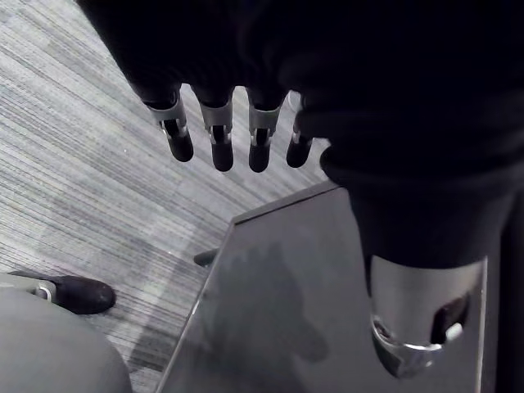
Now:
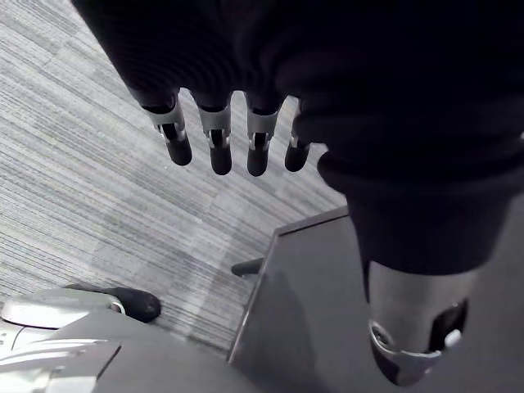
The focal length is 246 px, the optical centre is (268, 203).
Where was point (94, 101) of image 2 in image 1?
[46, 75]
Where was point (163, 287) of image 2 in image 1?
[118, 276]
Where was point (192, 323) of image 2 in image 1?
[150, 313]
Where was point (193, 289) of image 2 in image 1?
[152, 278]
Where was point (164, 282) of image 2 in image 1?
[119, 270]
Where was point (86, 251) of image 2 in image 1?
[32, 237]
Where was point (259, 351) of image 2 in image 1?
[207, 339]
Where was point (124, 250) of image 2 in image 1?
[76, 237]
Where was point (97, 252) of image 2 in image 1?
[44, 238]
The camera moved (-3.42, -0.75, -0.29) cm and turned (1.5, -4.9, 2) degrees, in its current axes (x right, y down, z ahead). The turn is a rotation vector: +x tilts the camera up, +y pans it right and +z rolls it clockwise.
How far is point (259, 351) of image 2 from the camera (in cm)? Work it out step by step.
Match in image 1: (207, 339)
Lens distortion: small
Without the rotation = (207, 339) rotated by (-1.5, 4.9, -2) degrees = (233, 347)
Shift in x = 233 - 259 = -26 px
Pixels from centre = 233 - 268 = -35 px
Depth = (focal length * move right - pixels from centre * move ahead) / shift = (246 * (-3.42) - (-35) * (-0.29)) / (-26) = (-841.32 - 10.15) / (-26) = -851.47 / (-26) = 32.7 cm
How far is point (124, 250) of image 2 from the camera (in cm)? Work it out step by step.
Match in image 1: (76, 237)
Lens distortion: small
Without the rotation = (76, 237) rotated by (-1.5, 4.9, -2) degrees = (108, 247)
Shift in x = 108 - 124 = -16 px
Pixels from centre = 108 - 268 = -160 px
Depth = (focal length * move right - pixels from centre * move ahead) / shift = (246 * (-3.42) - (-160) * (-0.29)) / (-16) = (-841.32 - 46.4) / (-16) = -887.72 / (-16) = 55.5 cm
